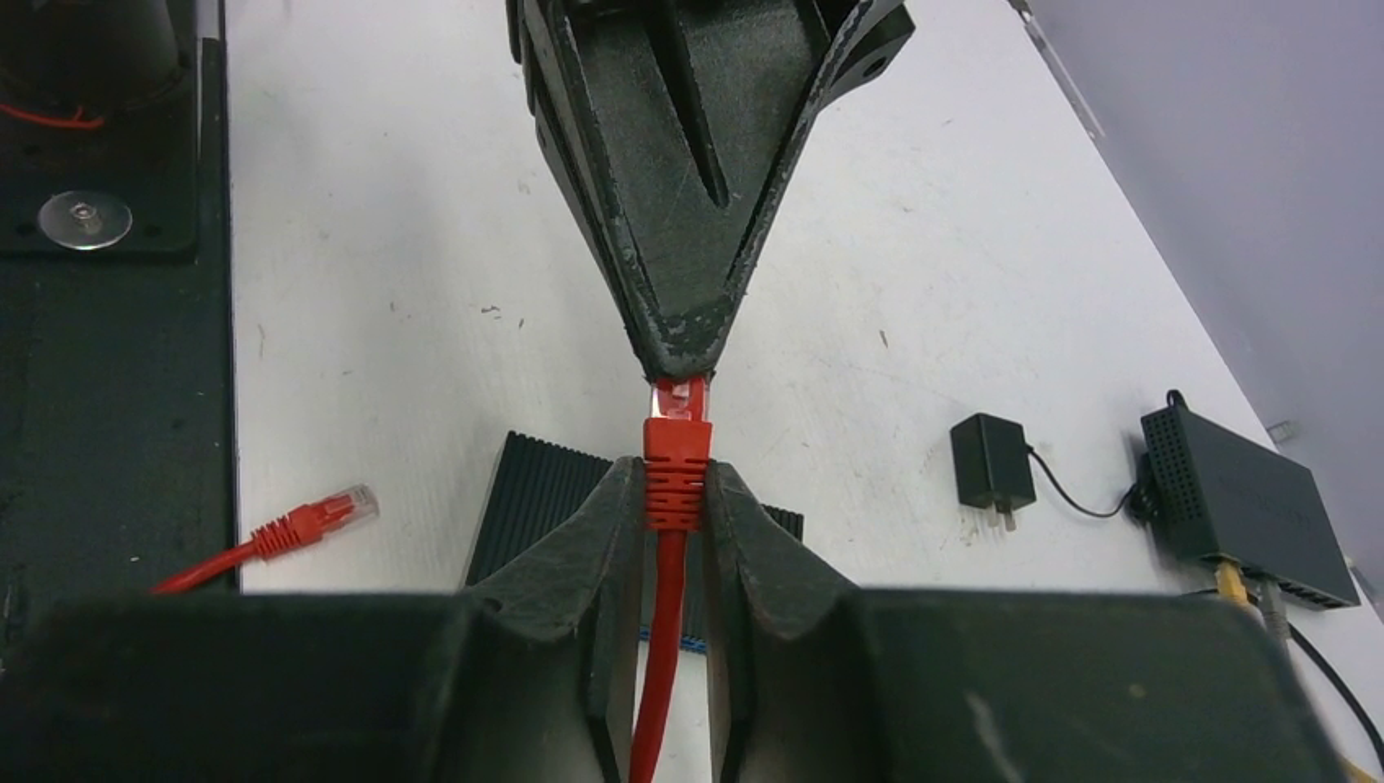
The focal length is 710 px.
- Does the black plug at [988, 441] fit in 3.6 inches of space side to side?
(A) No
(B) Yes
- (B) Yes
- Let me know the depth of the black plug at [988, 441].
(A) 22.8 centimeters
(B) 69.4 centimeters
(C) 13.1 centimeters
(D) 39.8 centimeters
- (D) 39.8 centimeters
